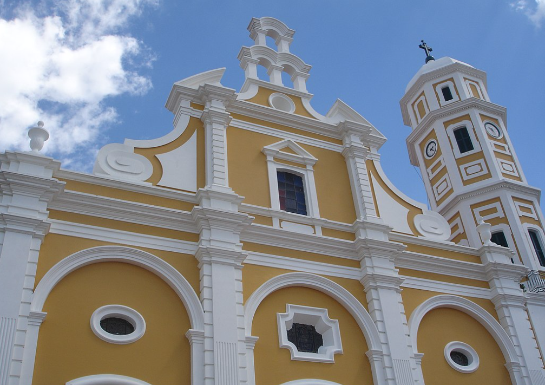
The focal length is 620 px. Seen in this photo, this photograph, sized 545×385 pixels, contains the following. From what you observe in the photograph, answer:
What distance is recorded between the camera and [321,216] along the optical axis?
1559 centimetres

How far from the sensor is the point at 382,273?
14734mm

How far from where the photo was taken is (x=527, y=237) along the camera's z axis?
62.6 ft

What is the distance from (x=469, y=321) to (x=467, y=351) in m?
0.86

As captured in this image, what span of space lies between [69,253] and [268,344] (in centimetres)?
438

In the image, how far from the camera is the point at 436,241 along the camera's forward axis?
648 inches

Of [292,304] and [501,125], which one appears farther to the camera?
[501,125]

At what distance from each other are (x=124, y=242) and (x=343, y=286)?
5.10 m

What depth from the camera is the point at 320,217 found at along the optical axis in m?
15.4

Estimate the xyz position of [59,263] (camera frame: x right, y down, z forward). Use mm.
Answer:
(-4017, 1336, 11742)

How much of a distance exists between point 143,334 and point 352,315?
16.1 feet

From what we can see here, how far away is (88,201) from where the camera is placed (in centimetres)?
1273

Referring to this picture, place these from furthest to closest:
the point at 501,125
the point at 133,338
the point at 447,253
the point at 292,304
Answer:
the point at 501,125 > the point at 447,253 > the point at 292,304 > the point at 133,338

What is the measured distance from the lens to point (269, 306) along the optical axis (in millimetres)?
13445

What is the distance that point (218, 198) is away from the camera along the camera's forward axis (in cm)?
1395

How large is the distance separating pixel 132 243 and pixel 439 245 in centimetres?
822

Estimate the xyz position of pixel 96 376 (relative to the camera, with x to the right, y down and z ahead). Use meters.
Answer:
(-3.09, 3.22, 10.91)

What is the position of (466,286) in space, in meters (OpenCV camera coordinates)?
(5.02, 2.42, 16.09)

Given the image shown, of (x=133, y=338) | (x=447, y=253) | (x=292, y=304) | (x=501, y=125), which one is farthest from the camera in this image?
(x=501, y=125)

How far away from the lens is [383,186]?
17438 millimetres

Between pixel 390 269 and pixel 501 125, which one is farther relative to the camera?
pixel 501 125

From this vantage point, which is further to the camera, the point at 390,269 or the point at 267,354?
the point at 390,269

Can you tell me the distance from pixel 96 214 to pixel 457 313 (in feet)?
29.8
